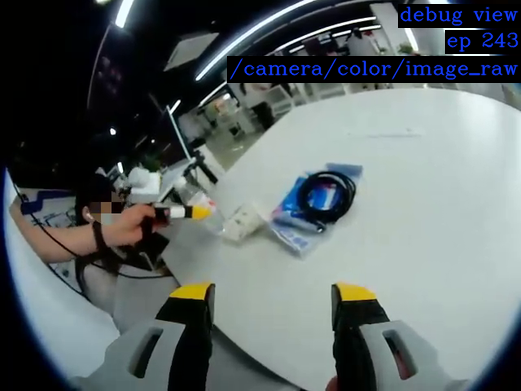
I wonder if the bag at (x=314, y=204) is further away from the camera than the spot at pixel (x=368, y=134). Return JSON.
{"estimate": false}

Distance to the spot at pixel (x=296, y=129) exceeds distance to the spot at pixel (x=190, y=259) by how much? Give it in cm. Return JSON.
{"estimate_cm": 30.4}

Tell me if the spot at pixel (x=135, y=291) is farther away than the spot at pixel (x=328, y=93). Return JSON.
{"estimate": false}

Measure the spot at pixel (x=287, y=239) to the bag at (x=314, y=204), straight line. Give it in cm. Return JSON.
{"estimate_cm": 8.4}

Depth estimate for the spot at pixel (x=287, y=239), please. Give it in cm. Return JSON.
{"estimate_cm": 28.5}

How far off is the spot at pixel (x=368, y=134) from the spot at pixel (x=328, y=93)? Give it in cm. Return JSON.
{"estimate_cm": 217.8}

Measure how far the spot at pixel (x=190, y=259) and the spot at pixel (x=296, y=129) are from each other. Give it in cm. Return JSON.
{"estimate_cm": 66.8}

